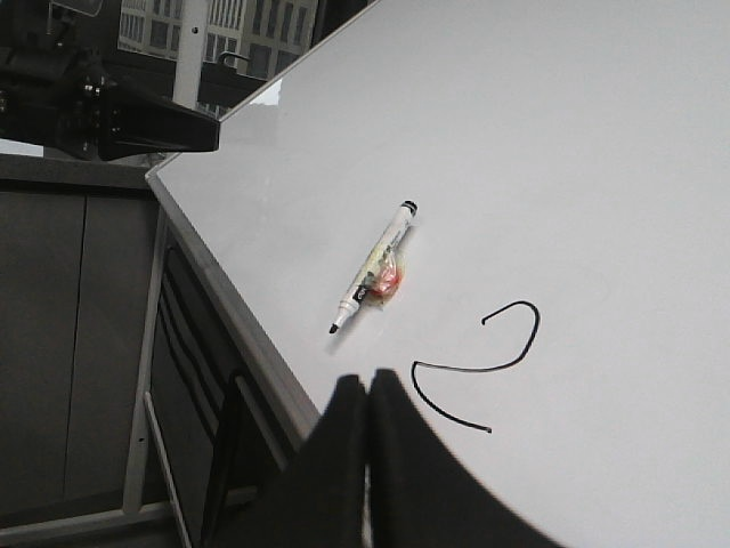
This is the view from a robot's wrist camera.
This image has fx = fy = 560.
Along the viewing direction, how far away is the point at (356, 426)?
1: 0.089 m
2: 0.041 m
1: 0.089 m
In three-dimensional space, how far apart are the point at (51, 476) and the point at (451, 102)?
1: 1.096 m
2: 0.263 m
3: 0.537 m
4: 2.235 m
1: 1.096 m
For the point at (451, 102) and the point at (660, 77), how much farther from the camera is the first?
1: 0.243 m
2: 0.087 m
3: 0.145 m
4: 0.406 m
3: 0.145 m
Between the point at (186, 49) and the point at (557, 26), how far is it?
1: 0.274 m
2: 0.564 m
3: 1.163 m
2: 0.564 m
